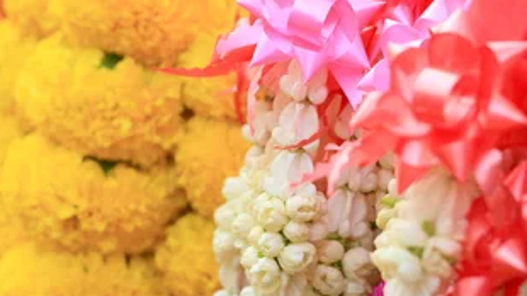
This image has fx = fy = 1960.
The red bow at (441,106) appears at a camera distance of 22.9 in.
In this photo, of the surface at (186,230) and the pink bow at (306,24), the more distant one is the surface at (186,230).
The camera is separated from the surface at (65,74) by 30.1 in.
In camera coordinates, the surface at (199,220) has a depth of 30.9 in.
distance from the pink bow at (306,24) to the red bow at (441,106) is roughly 3.0 in
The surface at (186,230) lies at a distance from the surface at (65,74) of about 3.2 in.
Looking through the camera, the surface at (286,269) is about 25.6 in away.
